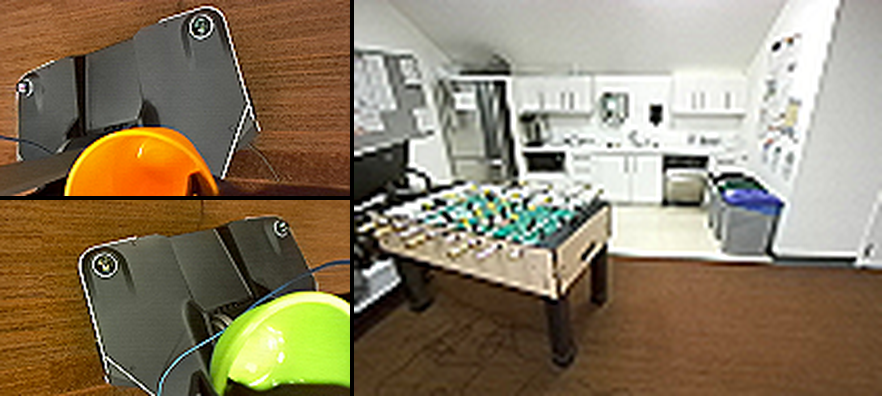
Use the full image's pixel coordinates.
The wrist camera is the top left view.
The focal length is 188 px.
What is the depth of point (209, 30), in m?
0.416
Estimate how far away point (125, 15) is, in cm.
70.7
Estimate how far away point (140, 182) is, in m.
0.150
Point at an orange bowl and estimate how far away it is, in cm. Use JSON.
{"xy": [136, 163], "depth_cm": 15.0}
